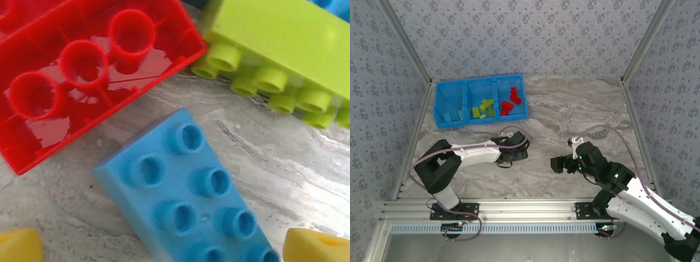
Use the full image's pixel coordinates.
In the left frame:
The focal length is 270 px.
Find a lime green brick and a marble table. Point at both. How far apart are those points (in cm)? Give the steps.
Lime green brick: at (285, 46), depth ≈ 7.3 cm
Marble table: at (319, 176), depth ≈ 11.3 cm
Difference across the image ≈ 5.3 cm
Depth difference = 11.3 - 7.3 = 4.0 cm
Total distance = sqrt(difference across the image^2 + depth difference^2) = sqrt(5.3^2 + 4.0^2) = 6.6 cm
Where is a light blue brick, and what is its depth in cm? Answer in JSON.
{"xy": [192, 207], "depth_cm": 7.4}
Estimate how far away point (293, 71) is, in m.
0.074
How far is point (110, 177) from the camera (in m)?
0.072
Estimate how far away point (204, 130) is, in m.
0.104
